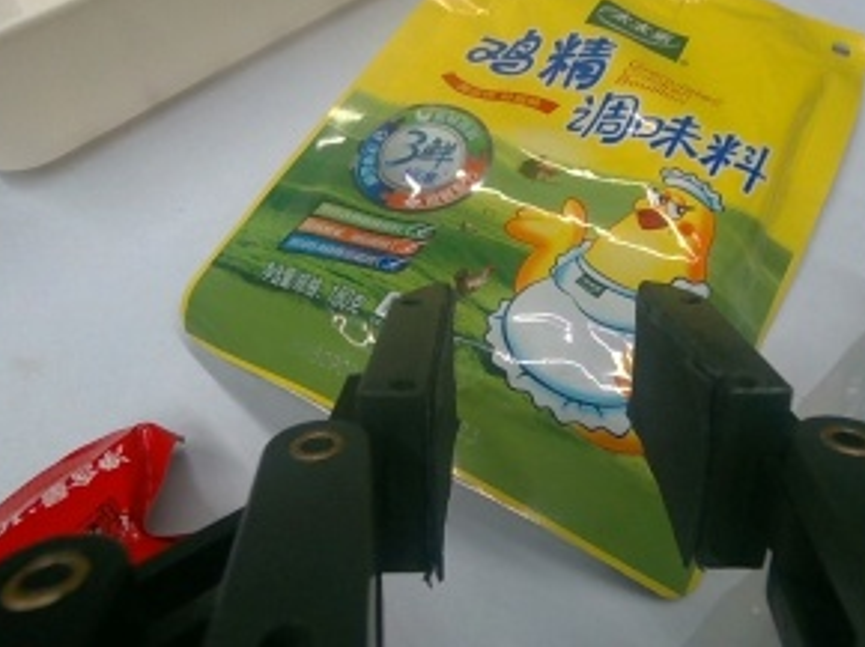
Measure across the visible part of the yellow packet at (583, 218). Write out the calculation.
Actual size ≈ 14.3 cm
Endpoints: (351, 92), (770, 319)
Apparent size = √((770 - 351)² + (319 - 92)²) = 477 px
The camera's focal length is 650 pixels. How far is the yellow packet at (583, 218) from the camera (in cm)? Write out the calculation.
Distance = focal length · actual size / apparent size = 650 · 14.3 / 477 = 19.5 cm
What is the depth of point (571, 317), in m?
0.154
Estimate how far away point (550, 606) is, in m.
0.144
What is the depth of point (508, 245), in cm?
16.8
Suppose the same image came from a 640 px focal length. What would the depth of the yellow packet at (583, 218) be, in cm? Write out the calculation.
Distance = focal length · actual size / apparent size = 640 · 14.3 / 477 = 19.2 cm
